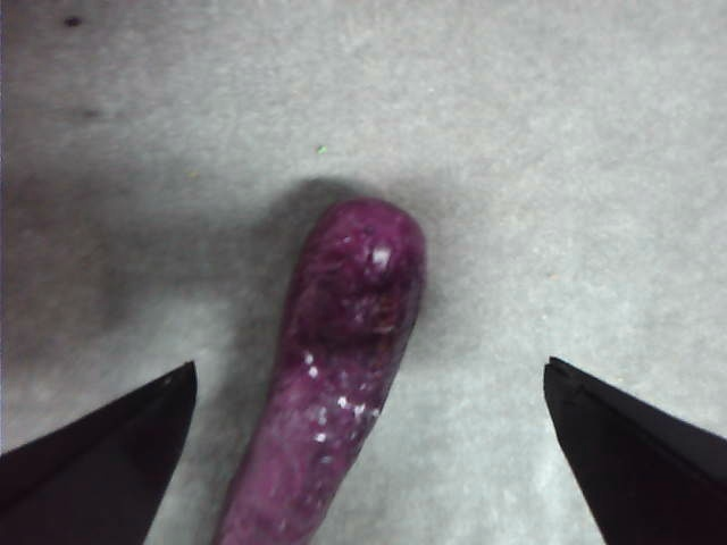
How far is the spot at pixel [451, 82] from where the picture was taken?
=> 0.156 m
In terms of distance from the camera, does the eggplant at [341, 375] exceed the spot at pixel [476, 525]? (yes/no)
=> No
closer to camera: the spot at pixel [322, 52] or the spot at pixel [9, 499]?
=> The spot at pixel [9, 499]
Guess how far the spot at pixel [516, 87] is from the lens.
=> 0.157 m
